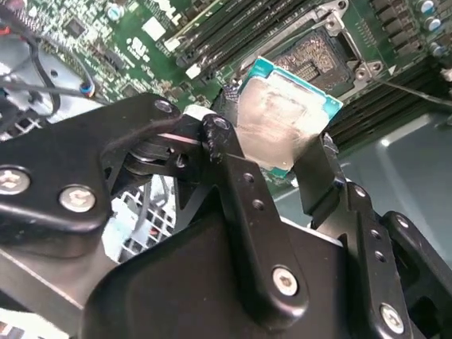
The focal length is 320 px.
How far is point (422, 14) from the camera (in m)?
0.22
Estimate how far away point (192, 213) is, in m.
0.10
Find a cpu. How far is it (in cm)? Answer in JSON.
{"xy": [286, 112], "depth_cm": 14.2}
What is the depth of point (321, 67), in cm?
23.7
